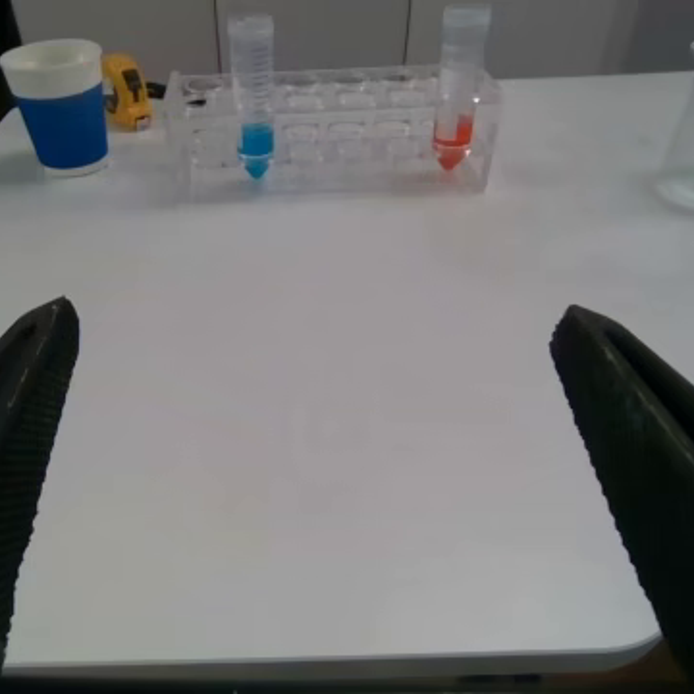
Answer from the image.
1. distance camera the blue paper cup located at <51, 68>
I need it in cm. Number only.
45.5
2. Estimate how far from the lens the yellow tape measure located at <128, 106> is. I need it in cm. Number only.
58.2
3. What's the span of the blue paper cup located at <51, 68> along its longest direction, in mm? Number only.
106
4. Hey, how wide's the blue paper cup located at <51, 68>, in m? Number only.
0.062
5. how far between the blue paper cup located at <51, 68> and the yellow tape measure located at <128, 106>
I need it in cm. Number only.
13.2
